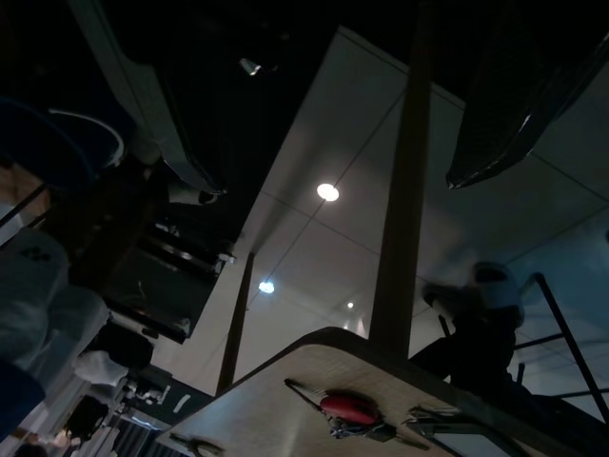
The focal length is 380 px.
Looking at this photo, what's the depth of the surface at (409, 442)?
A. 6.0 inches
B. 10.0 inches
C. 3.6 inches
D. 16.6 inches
D

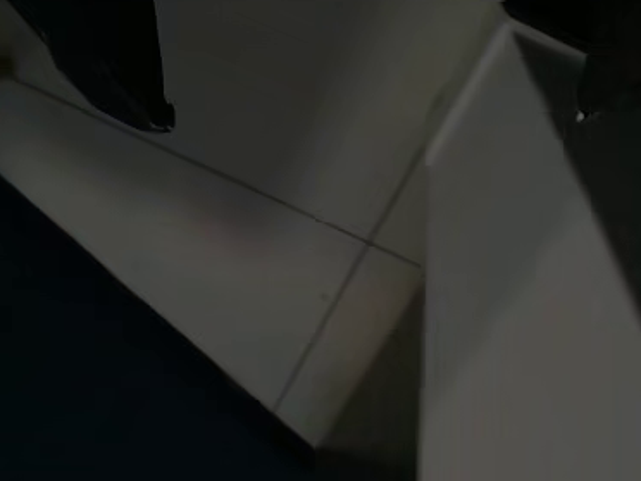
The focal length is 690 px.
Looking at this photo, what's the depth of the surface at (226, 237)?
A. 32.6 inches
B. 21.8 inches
A

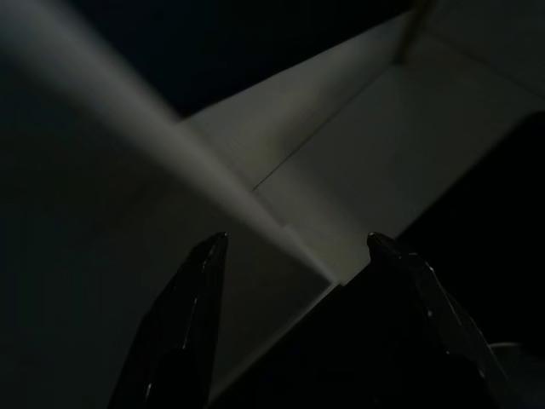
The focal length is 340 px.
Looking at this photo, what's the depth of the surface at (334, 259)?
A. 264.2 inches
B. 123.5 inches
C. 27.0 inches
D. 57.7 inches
C

